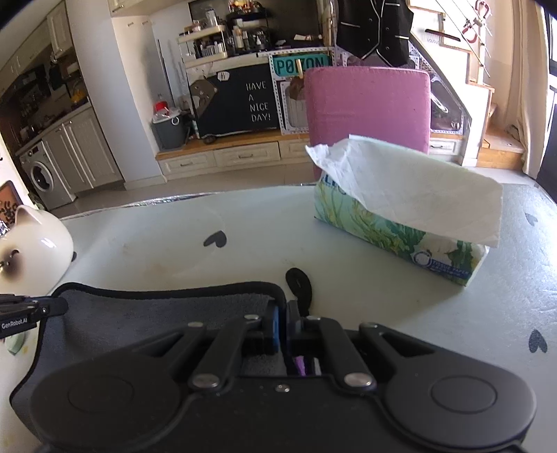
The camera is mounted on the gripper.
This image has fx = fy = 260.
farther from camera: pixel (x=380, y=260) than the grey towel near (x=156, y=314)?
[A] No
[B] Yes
B
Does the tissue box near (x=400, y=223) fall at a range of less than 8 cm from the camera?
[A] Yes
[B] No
B
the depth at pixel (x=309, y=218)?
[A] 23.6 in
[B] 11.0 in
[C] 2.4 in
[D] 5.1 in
B
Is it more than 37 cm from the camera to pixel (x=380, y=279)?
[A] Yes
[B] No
B
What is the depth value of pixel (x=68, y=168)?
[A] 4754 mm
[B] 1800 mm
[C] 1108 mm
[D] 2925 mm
B
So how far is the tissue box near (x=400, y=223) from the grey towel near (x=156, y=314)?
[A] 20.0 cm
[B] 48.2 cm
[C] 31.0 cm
A
